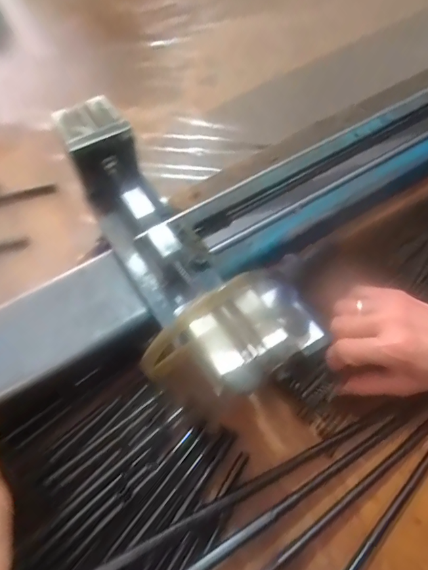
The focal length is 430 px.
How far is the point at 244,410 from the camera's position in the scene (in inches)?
15.47

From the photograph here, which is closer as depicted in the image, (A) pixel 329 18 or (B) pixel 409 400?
(B) pixel 409 400

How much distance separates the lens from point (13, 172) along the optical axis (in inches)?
21.14

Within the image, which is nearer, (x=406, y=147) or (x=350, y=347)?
(x=350, y=347)

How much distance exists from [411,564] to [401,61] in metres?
0.952

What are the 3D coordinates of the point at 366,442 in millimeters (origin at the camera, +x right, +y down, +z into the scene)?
(133, 137, 373)

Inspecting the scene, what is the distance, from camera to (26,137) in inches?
21.85

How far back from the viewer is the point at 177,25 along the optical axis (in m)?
0.757

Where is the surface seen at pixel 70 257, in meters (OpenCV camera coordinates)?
(-0.153, -0.030, 0.458)

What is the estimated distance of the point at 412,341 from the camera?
1.108 feet

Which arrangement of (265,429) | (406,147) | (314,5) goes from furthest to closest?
(314,5)
(406,147)
(265,429)

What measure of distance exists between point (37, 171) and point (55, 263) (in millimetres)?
144

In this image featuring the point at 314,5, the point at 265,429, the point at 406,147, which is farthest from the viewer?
the point at 314,5

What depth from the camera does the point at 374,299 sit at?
37.7cm

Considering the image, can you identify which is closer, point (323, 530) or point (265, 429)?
point (323, 530)

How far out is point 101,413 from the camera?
0.380 m

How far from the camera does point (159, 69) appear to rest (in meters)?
0.652

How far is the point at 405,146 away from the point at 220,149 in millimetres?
224

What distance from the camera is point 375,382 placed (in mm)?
362

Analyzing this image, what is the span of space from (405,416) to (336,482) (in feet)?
0.267

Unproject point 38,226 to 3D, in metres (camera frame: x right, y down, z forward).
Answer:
(-0.204, -0.069, 0.502)

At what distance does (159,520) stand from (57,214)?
34.1 cm

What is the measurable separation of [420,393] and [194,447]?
20.0 cm
